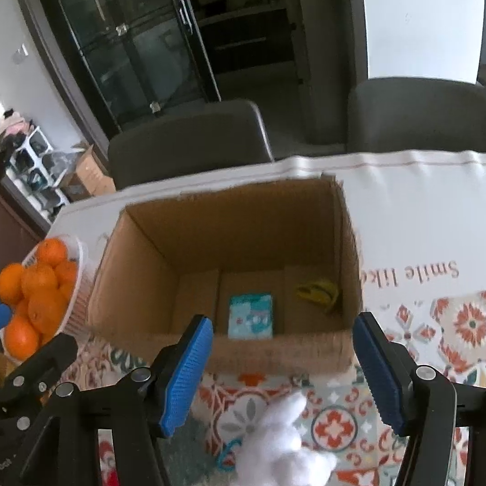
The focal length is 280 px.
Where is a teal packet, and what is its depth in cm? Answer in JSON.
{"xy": [251, 315], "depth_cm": 31.0}
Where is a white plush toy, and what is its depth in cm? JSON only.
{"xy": [282, 451], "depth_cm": 20.4}
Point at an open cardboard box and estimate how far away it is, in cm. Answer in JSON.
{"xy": [305, 349], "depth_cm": 18.1}
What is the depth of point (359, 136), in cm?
50.7
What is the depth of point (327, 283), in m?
0.321
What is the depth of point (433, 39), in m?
0.862
